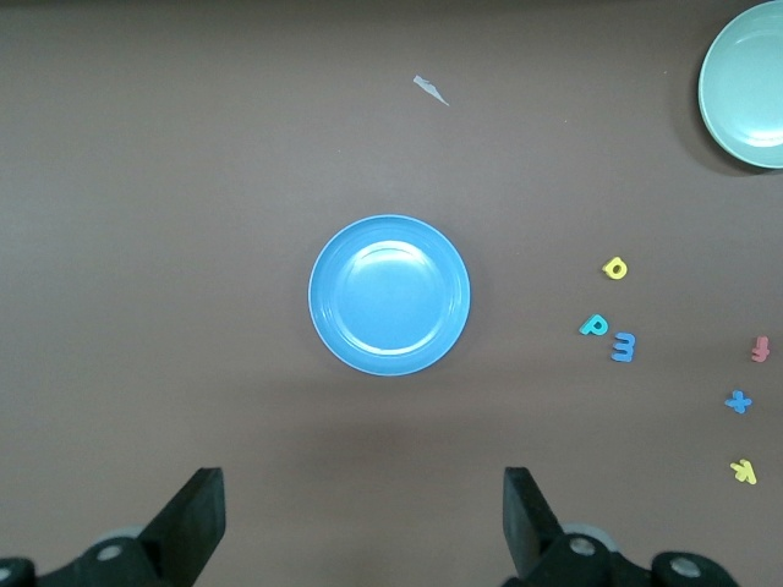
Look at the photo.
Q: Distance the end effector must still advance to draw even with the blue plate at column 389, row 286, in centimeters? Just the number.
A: 43.6
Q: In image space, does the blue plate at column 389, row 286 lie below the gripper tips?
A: no
